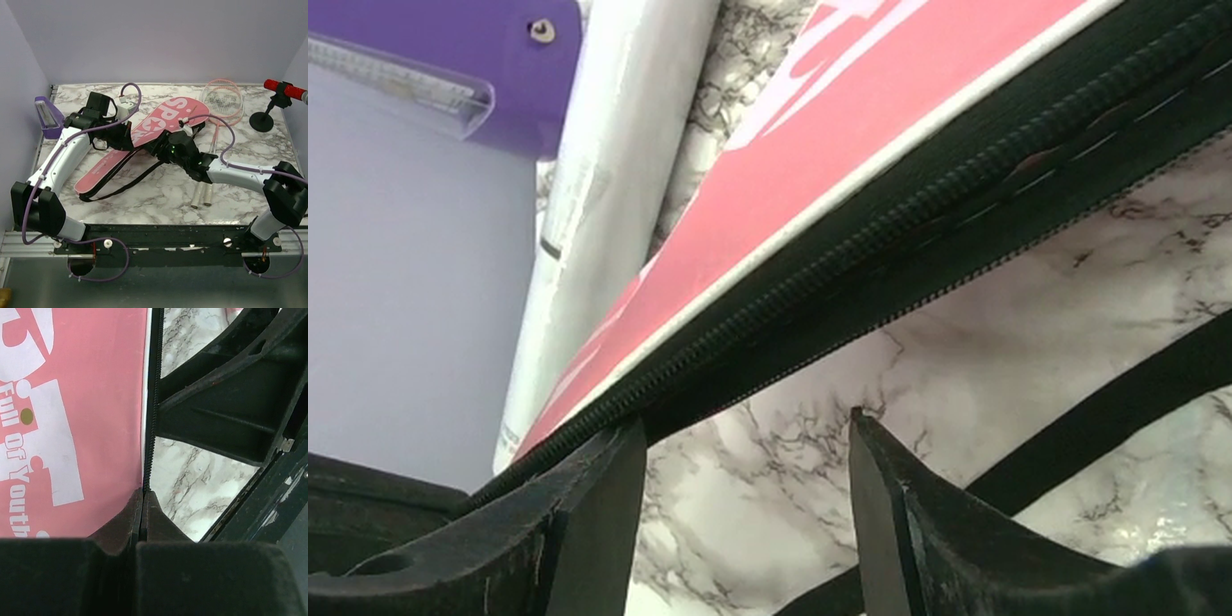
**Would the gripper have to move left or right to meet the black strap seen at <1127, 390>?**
right

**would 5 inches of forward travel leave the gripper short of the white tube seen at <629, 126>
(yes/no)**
yes

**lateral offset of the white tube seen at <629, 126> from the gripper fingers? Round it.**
left by 3 inches

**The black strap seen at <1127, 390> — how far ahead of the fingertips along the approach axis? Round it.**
2 inches

